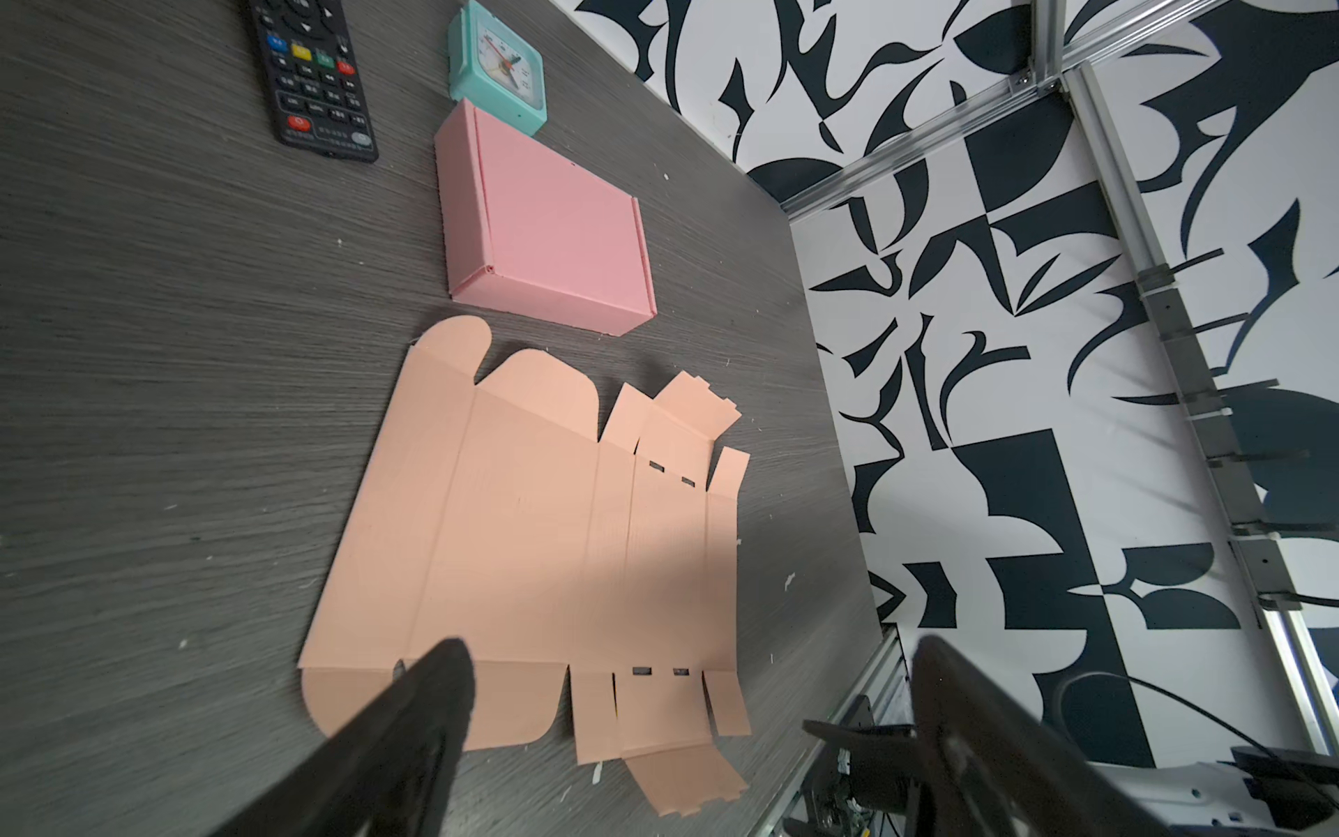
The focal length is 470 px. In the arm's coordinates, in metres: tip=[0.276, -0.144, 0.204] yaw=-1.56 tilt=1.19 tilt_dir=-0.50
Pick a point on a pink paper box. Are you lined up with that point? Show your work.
Pink paper box: pixel (546, 242)
Where the gripper would land, going straight down: (332, 668)
Offset right in the picture: about 0.036 m
Offset up in the picture: about 0.227 m
Picture right, in the arm's axes = (cos(yaw), sin(yaw)) = (cos(-1.56), sin(-1.56)) = (0.011, -1.000)
Picture up, in the arm's axes = (-sin(yaw), cos(yaw)) = (1.000, 0.011)
Move = offset right * picture right + offset up * picture up = 0.036 * (0.011, -1.000) + 0.227 * (1.000, 0.011) = (0.227, -0.034) m
New position = tip + move = (0.276, -0.144) + (0.227, -0.034) = (0.503, -0.178) m
Length of the move = sqrt(0.227^2 + (-0.034)^2) = 0.230 m
Lined up (within 0.02 m)? 0.230 >= 0.02, so no
